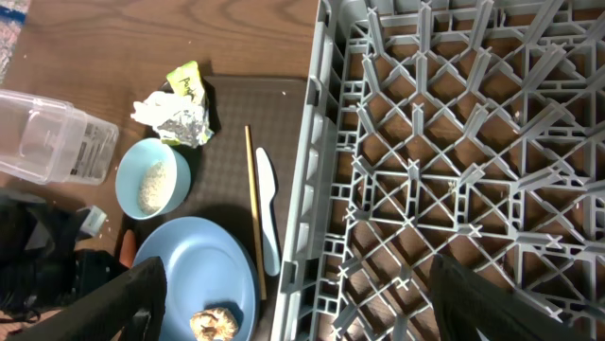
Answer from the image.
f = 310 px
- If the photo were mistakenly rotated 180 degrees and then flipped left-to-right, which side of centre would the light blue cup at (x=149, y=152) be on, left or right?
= left
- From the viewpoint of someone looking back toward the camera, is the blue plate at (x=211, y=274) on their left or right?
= right
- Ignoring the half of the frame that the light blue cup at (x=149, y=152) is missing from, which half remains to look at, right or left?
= left
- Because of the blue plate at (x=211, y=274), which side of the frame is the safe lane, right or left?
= right
